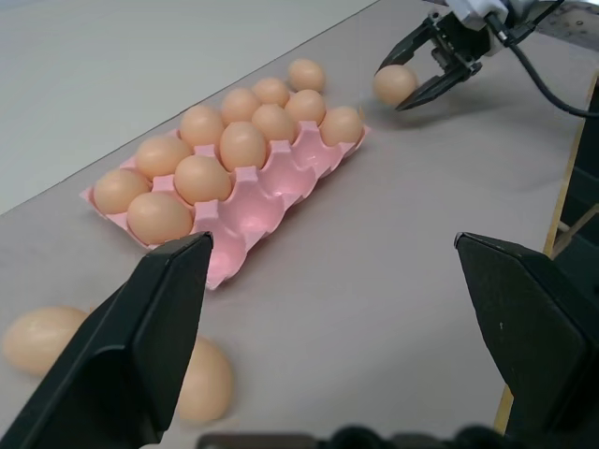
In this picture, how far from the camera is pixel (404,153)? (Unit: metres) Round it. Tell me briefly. The z-distance from the camera to pixel (404,153) is 0.37 m.
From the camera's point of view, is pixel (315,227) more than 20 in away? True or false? False.
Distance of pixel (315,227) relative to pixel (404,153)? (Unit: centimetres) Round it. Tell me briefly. The actual distance between pixel (404,153) and pixel (315,227) is close to 13 cm.
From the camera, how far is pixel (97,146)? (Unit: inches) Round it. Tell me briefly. In this image, the depth of pixel (97,146) is roughly 13 in.
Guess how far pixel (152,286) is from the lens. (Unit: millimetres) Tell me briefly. The distance between the lens and pixel (152,286) is 68 mm.
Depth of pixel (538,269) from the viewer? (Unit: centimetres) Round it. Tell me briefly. Pixel (538,269) appears at a camera distance of 7 cm.
